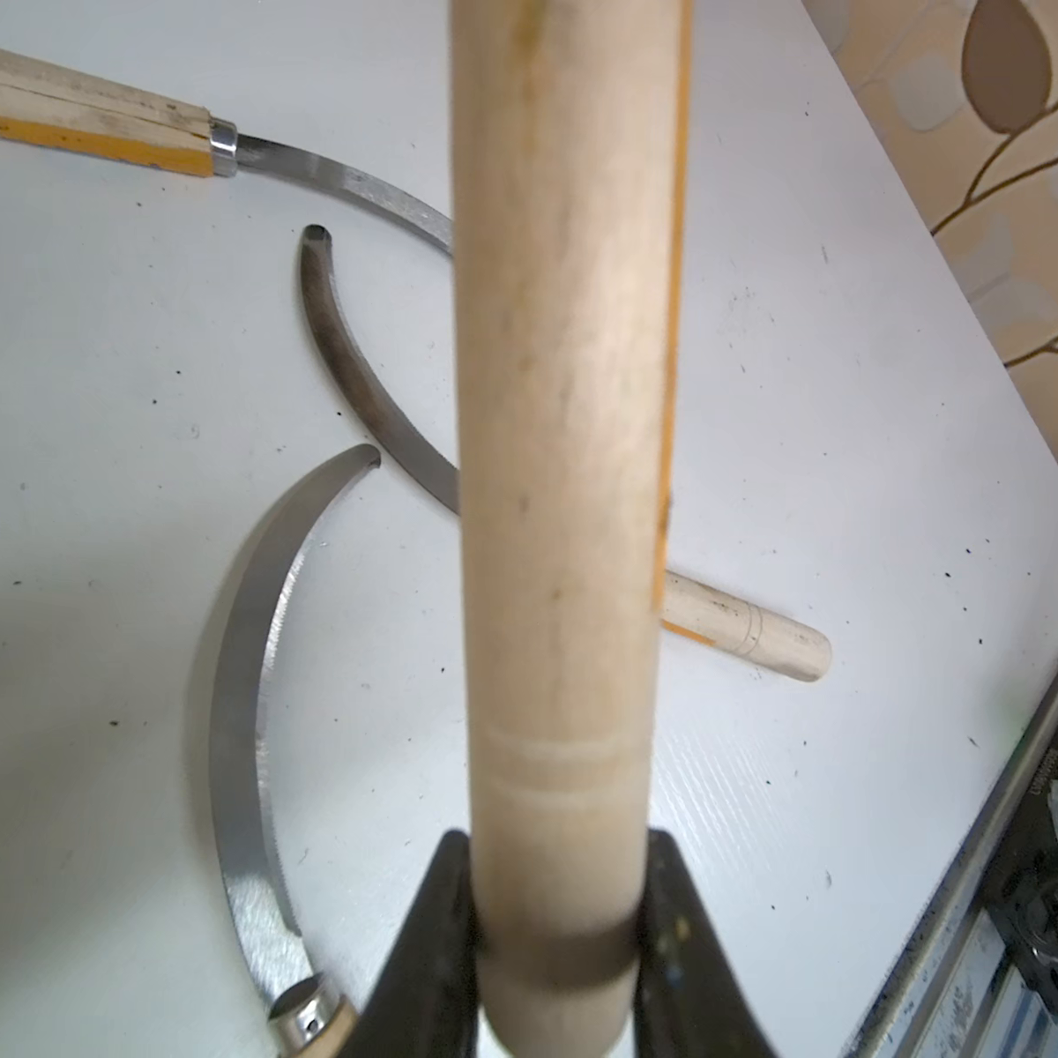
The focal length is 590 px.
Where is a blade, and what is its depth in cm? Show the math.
Pixel: (392, 428)
Edge pixels: (300, 250), (435, 499)
Size in the image = sqrt((435 - 300)^2 + (499 - 250)^2) = 283 px
Physical size: about 10.5 cm
Depth = focal length * physical size / size in the image = 590 * 10.5 / 283 = 21.9 cm
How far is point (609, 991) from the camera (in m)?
0.067
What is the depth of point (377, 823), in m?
0.188
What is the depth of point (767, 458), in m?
0.326
